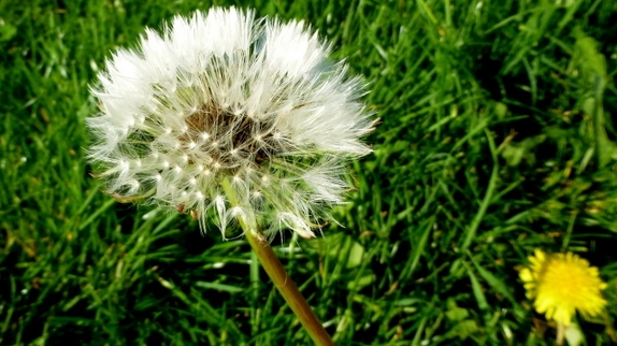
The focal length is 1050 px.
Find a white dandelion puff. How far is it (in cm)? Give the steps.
Position in the image: (230, 121)
Endpoints: (99, 104), (368, 132)
Apparent size = sqrt((368 - 99)^2 + (132 - 104)^2) = 270 px
Actual size ≈ 4.6 cm
Depth = focal length * actual size / apparent size = 1050 * 4.6 / 270 = 17.9 cm
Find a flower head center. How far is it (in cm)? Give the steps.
Position in the image: (230, 137)
Endpoints: (186, 125), (281, 150)
Apparent size = sqrt((281 - 186)^2 + (150 - 125)^2) = 98 px
Actual size ≈ 1.6 cm
Depth = focal length * actual size / apparent size = 1050 * 1.6 / 98 = 17.1 cm
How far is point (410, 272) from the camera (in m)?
0.241
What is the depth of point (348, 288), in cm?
24.0
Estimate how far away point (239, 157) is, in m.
0.172
